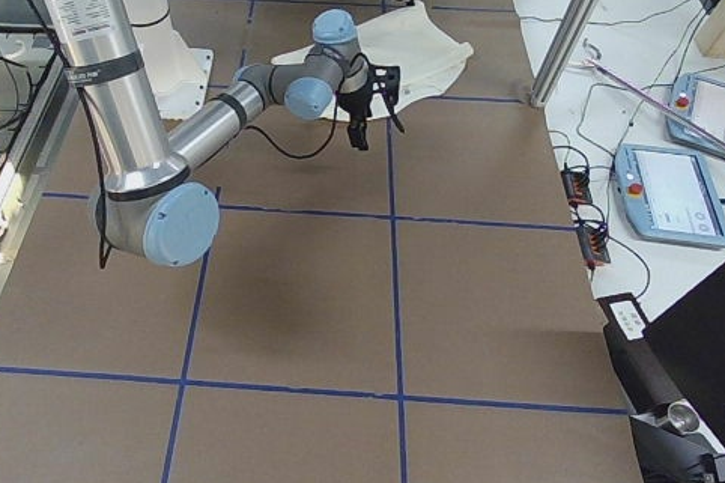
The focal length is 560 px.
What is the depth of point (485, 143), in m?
1.37
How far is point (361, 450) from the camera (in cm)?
95.3
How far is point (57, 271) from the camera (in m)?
1.15
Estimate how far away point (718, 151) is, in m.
1.46
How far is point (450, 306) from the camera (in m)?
1.11
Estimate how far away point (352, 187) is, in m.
1.28
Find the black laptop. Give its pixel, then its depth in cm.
(715, 342), 86.3 cm
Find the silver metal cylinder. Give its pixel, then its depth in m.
(680, 416), 1.062 m
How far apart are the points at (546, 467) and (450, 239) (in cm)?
46.8
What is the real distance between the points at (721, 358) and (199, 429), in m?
0.85
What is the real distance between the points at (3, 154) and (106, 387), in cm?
162.6
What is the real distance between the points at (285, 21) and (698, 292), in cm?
123.4
